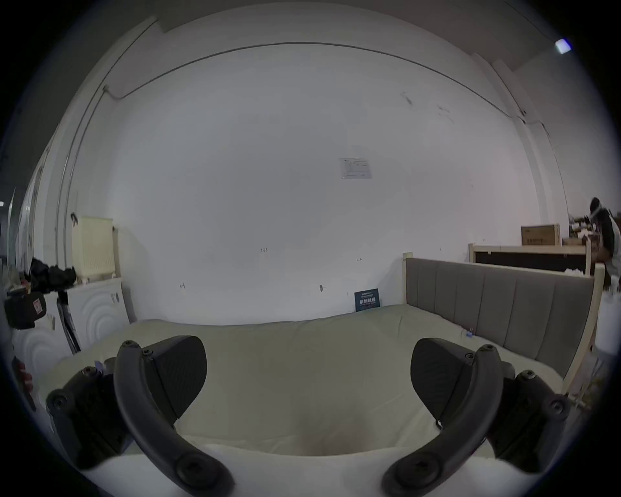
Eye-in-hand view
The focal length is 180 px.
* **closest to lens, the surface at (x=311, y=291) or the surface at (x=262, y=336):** The surface at (x=262, y=336)
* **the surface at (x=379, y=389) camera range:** 16.9 inches
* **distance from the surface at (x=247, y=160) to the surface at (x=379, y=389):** 54.7 inches
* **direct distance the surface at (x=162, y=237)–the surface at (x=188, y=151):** 26.1 inches
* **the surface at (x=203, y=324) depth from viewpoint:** 42.7 inches
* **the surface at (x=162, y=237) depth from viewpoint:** 41.6 inches
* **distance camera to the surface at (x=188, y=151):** 41.7 inches
